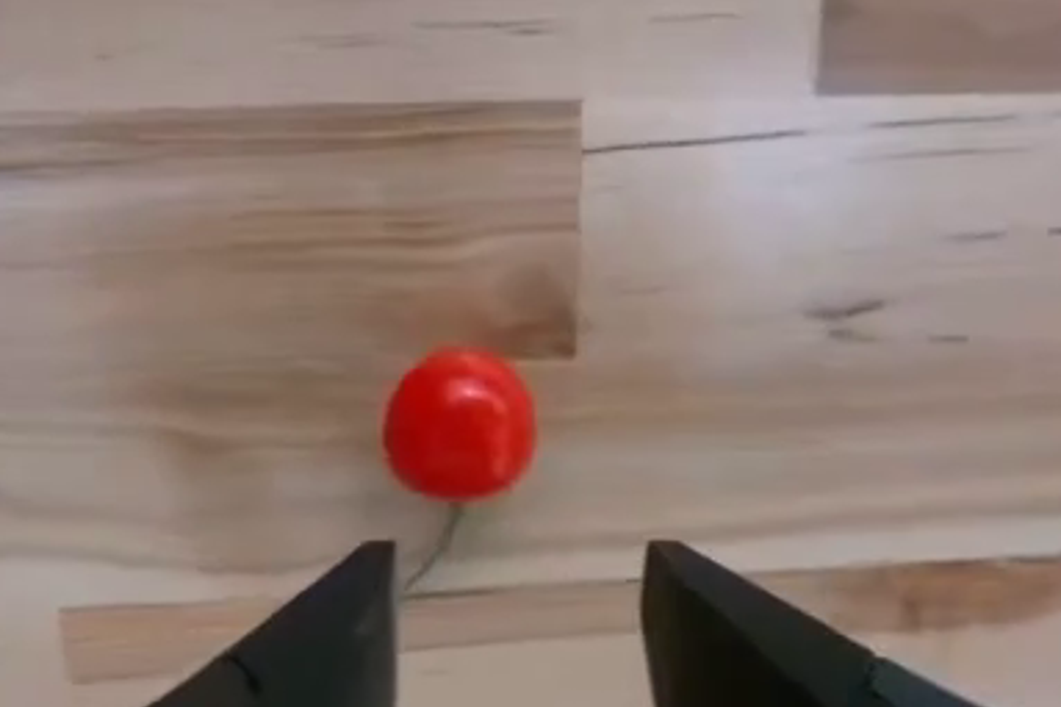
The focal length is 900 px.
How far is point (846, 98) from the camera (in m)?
0.155
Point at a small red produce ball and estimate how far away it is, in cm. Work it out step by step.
Pixel: (458, 436)
Edge pixels: (459, 350), (459, 500)
Size in the image = 500 - 350 = 150 px
Real size ≈ 2.4 cm
Distance = focal length · real size / size in the image = 900 · 2.4 / 150 = 14.4 cm
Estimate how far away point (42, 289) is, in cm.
15.6
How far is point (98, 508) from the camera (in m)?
0.169
